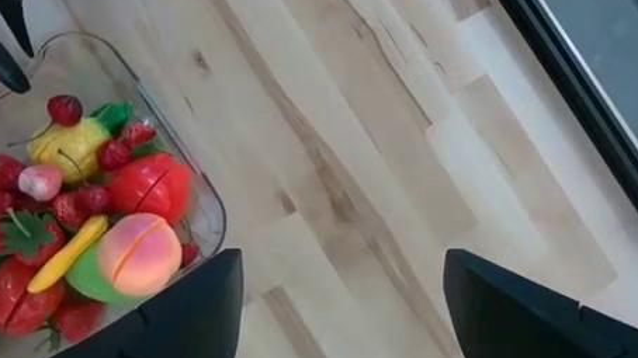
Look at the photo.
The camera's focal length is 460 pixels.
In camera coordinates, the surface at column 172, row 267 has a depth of 31 cm.
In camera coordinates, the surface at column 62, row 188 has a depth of 34 cm.
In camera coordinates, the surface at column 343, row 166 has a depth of 40 cm.
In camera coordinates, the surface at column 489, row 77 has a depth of 43 cm.
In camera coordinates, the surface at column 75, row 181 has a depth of 34 cm.
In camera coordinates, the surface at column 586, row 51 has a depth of 143 cm.
